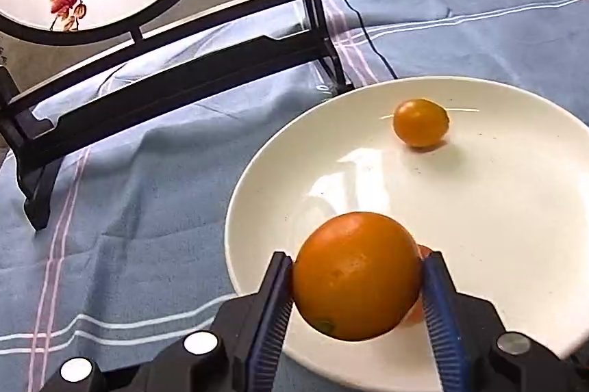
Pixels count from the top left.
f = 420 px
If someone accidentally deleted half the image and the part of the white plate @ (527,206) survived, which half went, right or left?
left
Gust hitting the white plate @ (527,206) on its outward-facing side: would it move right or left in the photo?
left
